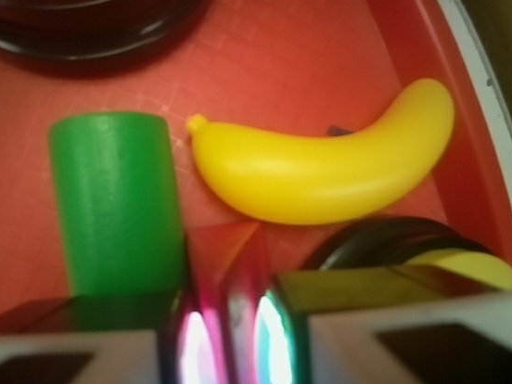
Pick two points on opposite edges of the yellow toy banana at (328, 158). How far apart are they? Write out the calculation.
Actual span ≈ 7.7 cm
Opposite edges: (203, 178), (449, 139)
Span in the image = √((449 - 203)² + (178 - 139)²) = 249 px
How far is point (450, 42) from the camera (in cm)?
10.0
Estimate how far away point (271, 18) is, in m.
0.104
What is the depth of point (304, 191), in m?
0.085
